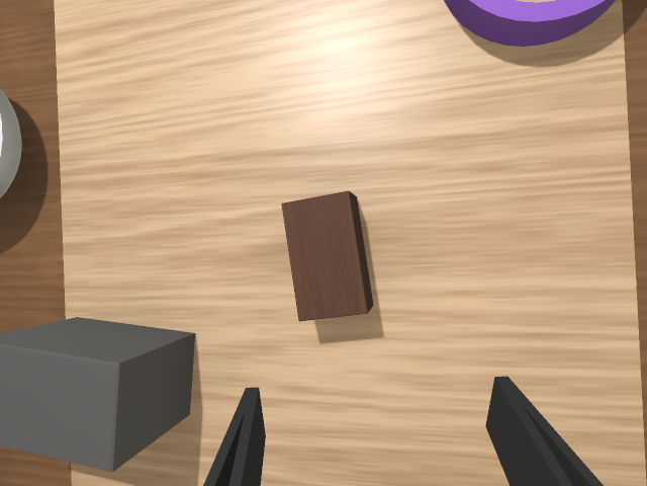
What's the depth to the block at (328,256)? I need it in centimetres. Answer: 20
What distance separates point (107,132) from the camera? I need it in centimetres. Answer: 26
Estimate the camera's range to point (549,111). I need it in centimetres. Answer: 21
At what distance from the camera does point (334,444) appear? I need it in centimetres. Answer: 23
